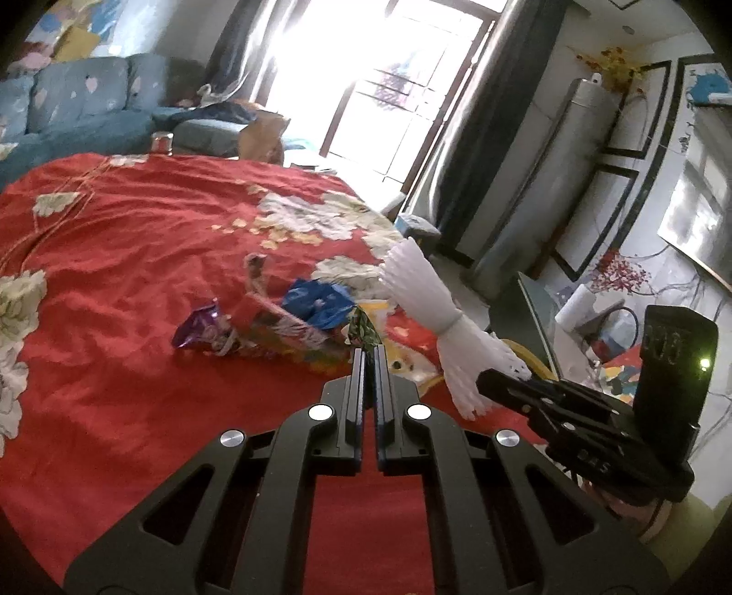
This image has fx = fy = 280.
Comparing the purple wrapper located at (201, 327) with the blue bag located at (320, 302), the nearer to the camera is the purple wrapper.
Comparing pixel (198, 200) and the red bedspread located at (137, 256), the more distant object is pixel (198, 200).
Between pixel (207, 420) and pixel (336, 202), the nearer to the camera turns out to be pixel (207, 420).
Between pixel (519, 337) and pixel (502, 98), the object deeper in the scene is pixel (502, 98).
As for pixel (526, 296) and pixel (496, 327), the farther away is pixel (496, 327).
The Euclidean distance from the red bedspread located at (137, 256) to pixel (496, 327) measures 54.1 inches.
